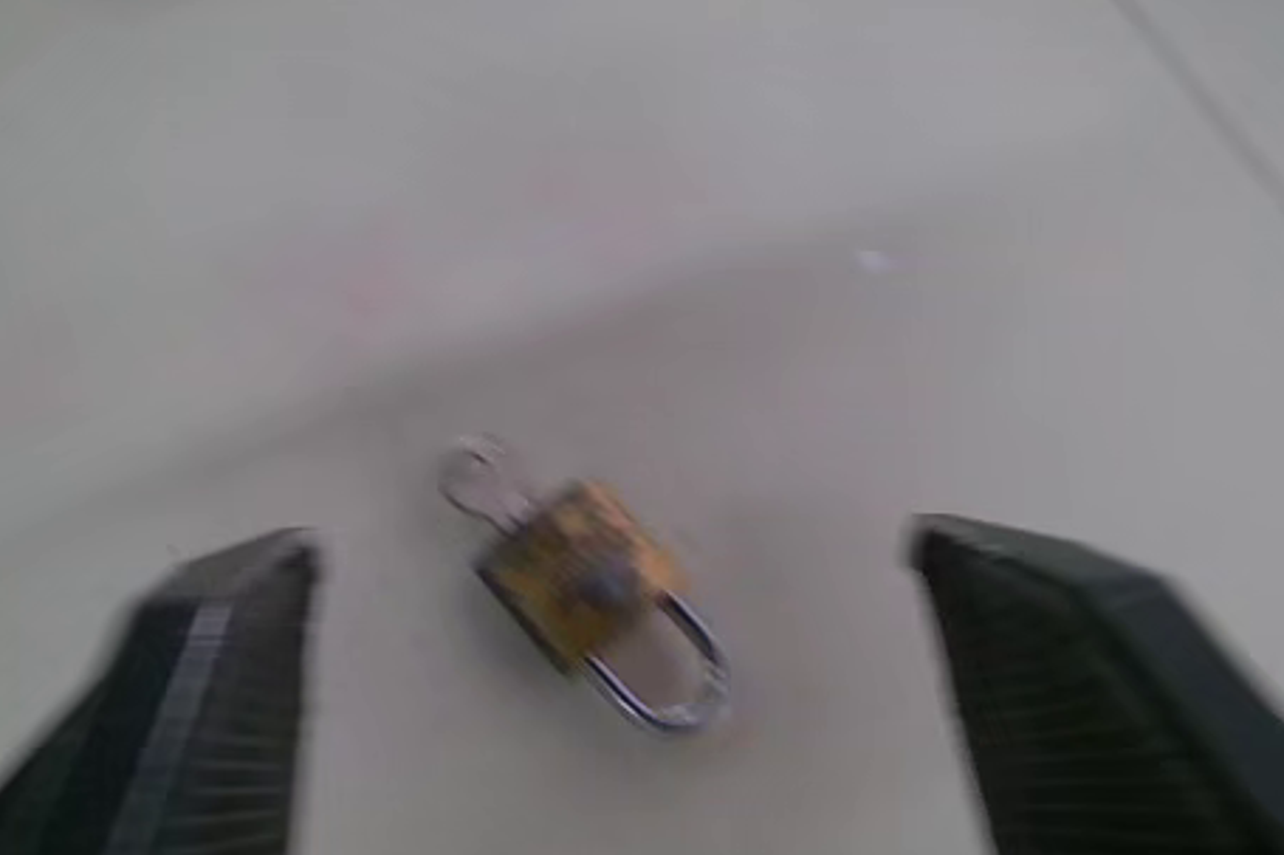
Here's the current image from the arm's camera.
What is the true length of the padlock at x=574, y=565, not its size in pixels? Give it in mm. 59
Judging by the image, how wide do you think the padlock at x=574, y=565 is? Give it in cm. 2.3
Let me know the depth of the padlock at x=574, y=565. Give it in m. 0.157
